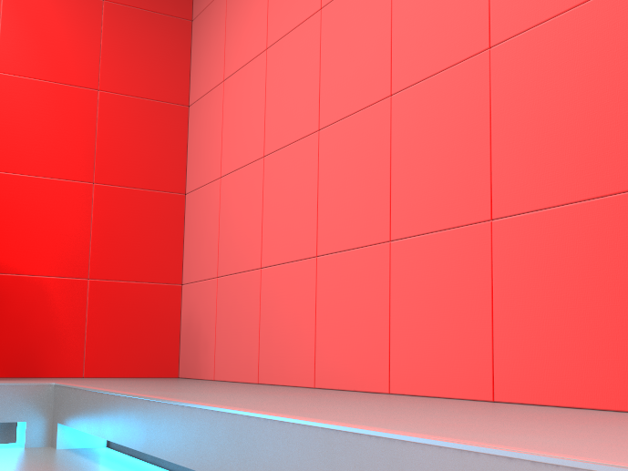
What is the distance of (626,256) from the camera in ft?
5.97

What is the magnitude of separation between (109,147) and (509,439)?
3.54 m

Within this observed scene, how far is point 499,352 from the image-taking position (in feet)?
7.08

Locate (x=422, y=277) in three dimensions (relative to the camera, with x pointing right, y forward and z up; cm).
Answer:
(34, 250, -13)

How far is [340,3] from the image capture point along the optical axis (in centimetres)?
312

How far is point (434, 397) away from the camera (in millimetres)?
2394

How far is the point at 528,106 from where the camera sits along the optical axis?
215 centimetres

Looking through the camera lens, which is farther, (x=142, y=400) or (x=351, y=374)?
(x=351, y=374)

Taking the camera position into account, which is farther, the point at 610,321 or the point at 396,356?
the point at 396,356

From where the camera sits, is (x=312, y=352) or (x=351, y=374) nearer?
(x=351, y=374)

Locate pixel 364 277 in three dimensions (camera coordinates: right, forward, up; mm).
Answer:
(174, 2794, -146)

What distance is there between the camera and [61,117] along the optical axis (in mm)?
4206

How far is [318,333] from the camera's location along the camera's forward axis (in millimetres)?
3038

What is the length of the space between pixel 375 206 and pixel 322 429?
4.84 ft

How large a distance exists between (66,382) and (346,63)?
5.76 feet

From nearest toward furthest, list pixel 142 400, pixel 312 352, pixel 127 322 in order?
pixel 142 400
pixel 312 352
pixel 127 322

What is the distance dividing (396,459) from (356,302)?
5.41 feet

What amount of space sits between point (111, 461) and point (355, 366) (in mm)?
901

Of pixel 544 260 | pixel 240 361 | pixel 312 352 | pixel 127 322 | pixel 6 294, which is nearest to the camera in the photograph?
pixel 544 260

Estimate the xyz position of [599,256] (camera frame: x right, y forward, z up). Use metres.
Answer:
(0.67, 1.89, -0.05)

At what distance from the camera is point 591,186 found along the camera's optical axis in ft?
6.34

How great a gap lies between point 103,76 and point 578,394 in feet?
10.6

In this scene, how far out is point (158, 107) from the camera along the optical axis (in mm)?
4465
